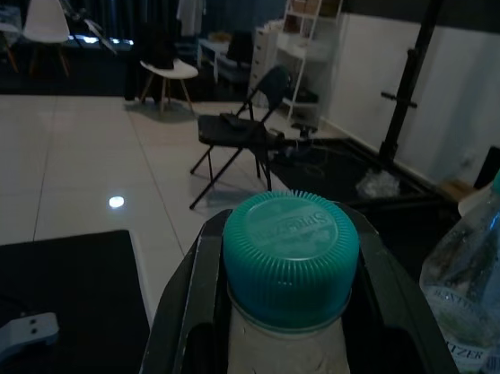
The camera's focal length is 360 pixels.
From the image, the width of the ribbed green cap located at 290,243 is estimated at 25 millimetres.
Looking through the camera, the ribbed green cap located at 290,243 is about 69 millimetres away.
